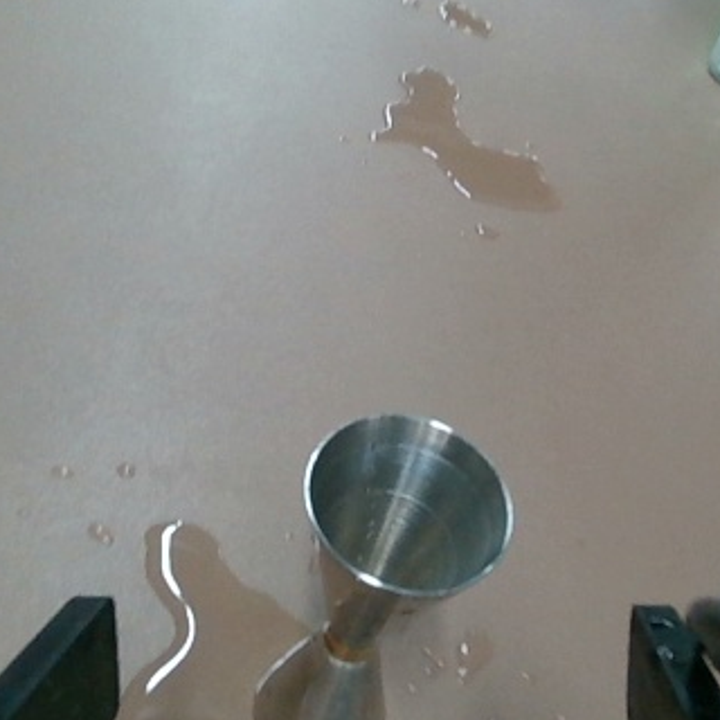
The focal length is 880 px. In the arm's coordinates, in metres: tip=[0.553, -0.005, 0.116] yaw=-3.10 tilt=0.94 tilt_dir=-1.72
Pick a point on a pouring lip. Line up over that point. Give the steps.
Pouring lip: pixel (403, 419)
Spot straight below the gripper: below the picture
Offset right in the picture ~ 0.007 m
Offset up in the picture ~ 0.063 m
Picture right, in the arm's axes = (cos(yaw), sin(yaw)) = (cos(-3.10), sin(-3.10)) = (-0.999, -0.042)
Picture up, in the arm's axes = (-sin(yaw), cos(yaw)) = (0.042, -0.999)
Move = offset right * picture right + offset up * picture up = 0.007 * (-0.999, -0.042) + 0.063 * (0.042, -0.999) = (-0.004, -0.063) m
New position = tip + move = (0.553, -0.005) + (-0.004, -0.063) = (0.549, -0.068) m
Length of the move = sqrt((-0.004)**2 + (-0.063)**2) = 0.063 m
Already lined up (within 0.02 m)? 0.063 >= 0.02, so no
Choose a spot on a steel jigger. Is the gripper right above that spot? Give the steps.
Steel jigger: pixel (408, 505)
Spot straight below the gripper: below the picture
Offset right in the picture ~ 0.011 m
Offset up in the picture ~ 0.049 m
Picture right, in the arm's axes = (cos(yaw), sin(yaw)) = (cos(-3.10), sin(-3.10)) = (-0.999, -0.042)
Picture up, in the arm's axes = (-sin(yaw), cos(yaw)) = (0.042, -0.999)
Move = offset right * picture right + offset up * picture up = 0.011 * (-0.999, -0.042) + 0.049 * (0.042, -0.999) = (-0.009, -0.049) m
New position = tip + move = (0.553, -0.005) + (-0.009, -0.049) = (0.544, -0.054) m
Length of the move = sqrt((-0.009)**2 + (-0.049)**2) = 0.050 m
Lined up (within 0.02 m)? 0.050 >= 0.02, so no
